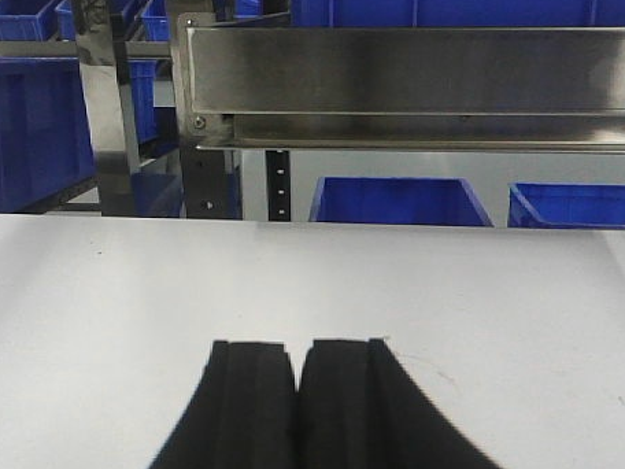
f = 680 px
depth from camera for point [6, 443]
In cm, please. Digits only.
37.8

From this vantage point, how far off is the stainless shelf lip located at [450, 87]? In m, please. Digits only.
0.544

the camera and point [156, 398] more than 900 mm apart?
No.

